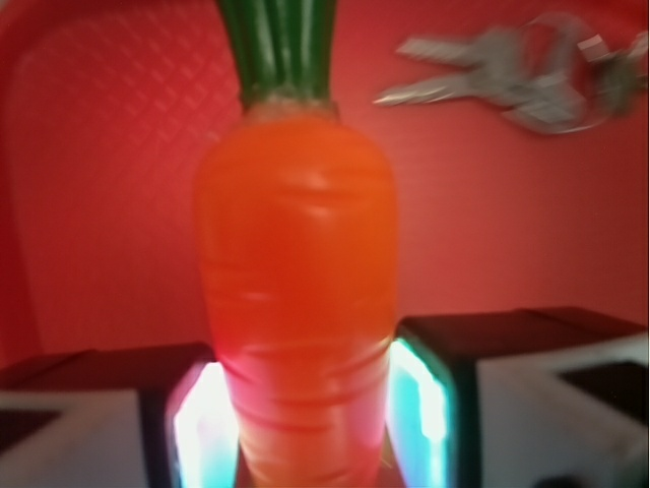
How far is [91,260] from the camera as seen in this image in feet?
0.463

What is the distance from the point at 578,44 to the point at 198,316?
21.4cm

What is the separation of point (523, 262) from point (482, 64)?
0.090 metres

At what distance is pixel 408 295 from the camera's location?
15.1 cm

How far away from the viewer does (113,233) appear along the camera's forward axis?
0.140 metres

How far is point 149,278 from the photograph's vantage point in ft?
0.472

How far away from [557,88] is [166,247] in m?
0.187

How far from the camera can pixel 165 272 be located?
5.66 inches

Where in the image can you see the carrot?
(296, 284)

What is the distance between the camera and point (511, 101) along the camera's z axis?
0.459 feet

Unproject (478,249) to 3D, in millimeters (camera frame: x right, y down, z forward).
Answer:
(78, 0, 151)

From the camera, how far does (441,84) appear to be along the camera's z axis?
13.8 centimetres

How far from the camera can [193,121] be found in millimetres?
135

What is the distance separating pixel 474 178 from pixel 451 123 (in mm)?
26

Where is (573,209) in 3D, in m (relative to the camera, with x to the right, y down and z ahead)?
(0.126, -0.018, 0.151)
